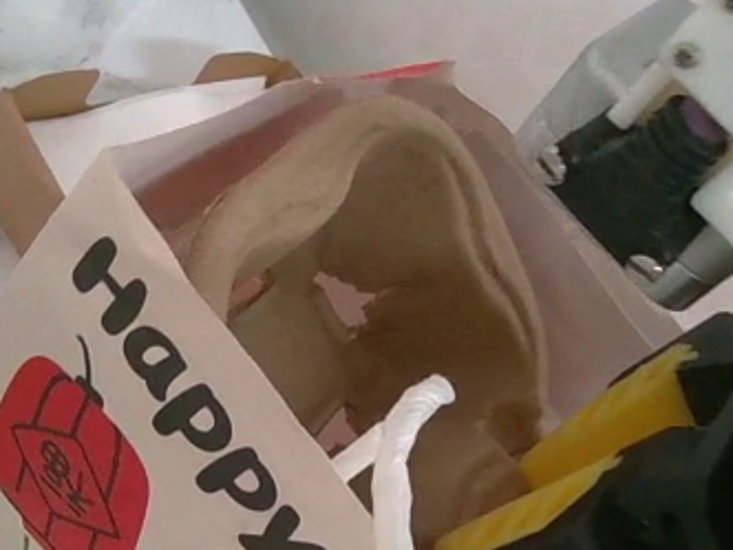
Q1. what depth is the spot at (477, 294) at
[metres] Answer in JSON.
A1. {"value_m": 0.220}

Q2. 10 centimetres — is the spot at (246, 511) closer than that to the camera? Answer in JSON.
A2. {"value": false}

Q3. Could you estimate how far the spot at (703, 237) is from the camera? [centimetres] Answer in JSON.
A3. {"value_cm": 12.5}

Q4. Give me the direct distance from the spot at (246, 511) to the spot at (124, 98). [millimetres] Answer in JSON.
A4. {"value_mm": 423}

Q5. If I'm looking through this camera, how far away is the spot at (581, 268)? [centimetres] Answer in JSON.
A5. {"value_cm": 23.8}

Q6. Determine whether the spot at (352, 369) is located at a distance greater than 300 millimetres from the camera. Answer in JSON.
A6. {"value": false}

